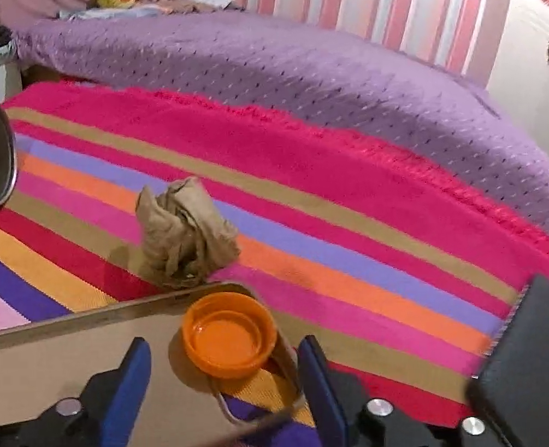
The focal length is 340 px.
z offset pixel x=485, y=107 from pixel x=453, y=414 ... 38.6 in.
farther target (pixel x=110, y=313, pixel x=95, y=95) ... Pixel x=95, y=95.
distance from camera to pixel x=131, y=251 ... 6.7 in.
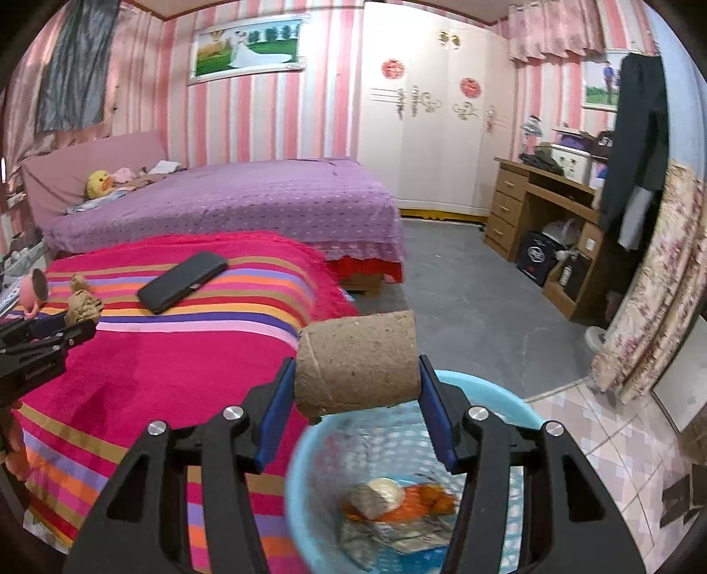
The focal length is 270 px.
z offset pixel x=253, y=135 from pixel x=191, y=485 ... 90.5 in.
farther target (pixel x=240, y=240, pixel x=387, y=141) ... Pixel x=387, y=141.
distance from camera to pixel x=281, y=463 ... 7.3 in.
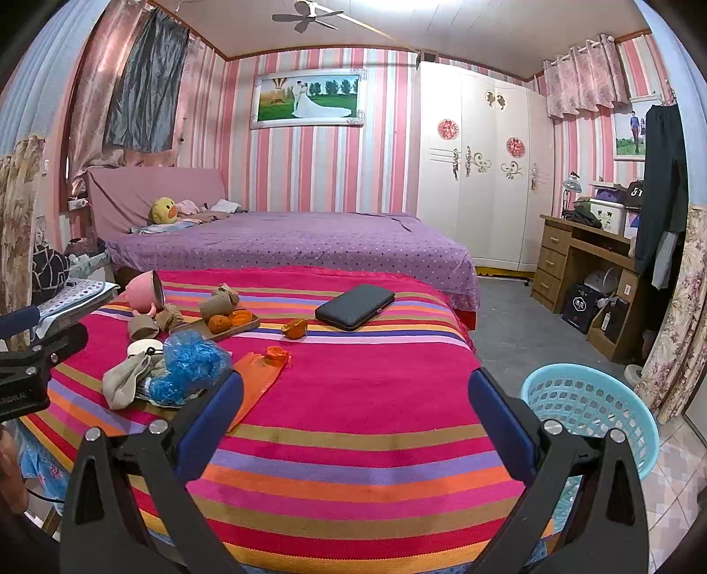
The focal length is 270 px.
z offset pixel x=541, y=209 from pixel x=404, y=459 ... 82.7 in.
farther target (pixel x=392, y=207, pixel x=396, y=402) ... Pixel x=392, y=207.
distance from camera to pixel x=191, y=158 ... 89.6 in.
